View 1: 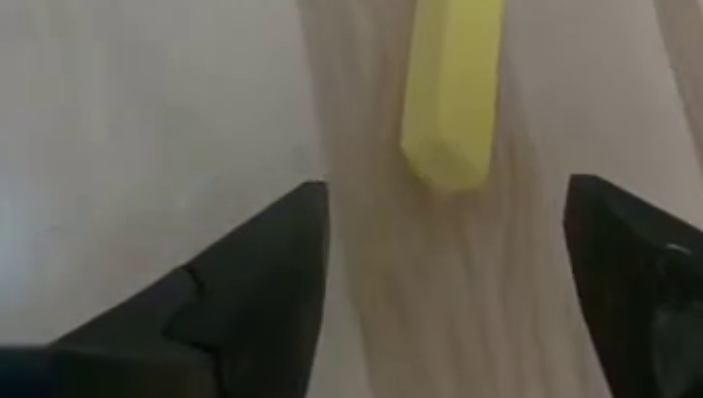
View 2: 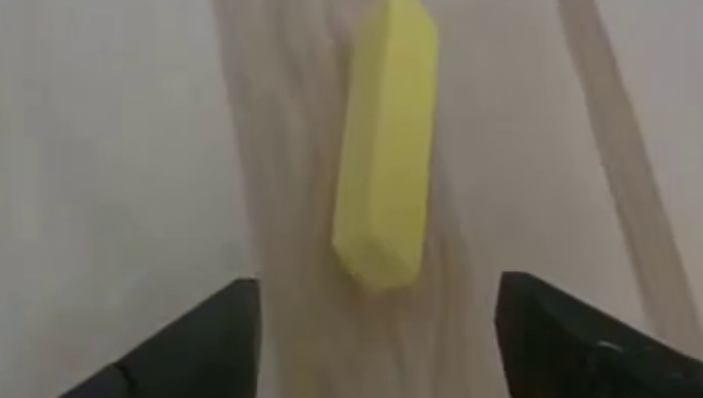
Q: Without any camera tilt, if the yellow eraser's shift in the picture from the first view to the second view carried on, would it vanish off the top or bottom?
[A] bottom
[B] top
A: A
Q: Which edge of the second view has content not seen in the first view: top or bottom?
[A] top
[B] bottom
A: A
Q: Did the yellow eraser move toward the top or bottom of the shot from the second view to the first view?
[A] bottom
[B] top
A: B
